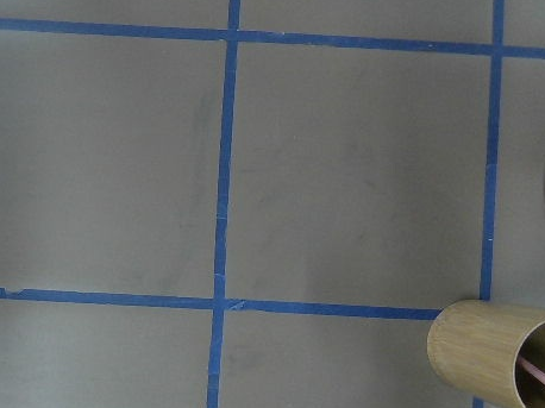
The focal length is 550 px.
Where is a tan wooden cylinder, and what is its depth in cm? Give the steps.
Location: (476, 339)
Edge pixels: (496, 405), (508, 304)
Size in pixels = √((508 - 496)² + (405 - 304)²) = 102 px
Actual size ≈ 7.6 cm
Distance = focal length · actual size / size in pixels = 550 · 7.6 / 102 = 41.0 cm
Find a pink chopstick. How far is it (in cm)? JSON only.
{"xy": [542, 376], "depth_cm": 40.2}
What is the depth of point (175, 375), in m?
0.493
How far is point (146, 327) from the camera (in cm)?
49.2
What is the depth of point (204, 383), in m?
0.493
